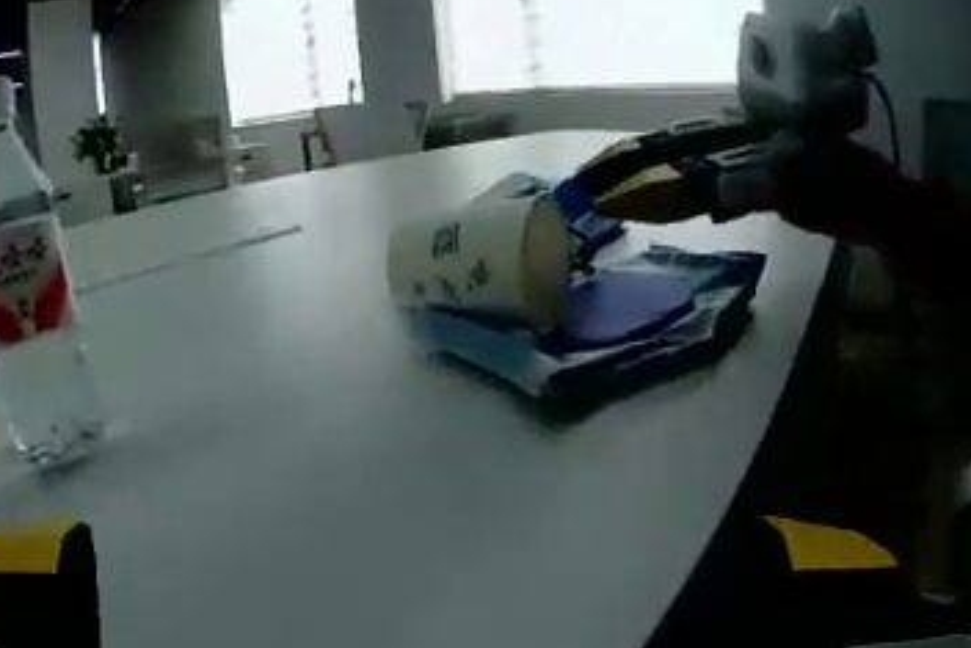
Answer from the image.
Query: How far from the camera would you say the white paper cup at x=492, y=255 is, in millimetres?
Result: 277
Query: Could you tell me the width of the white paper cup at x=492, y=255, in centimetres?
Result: 5.8
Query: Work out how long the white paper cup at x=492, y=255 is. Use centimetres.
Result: 9.9
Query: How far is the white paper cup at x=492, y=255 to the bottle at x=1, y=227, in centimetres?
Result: 22.3
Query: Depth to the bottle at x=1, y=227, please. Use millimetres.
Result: 192
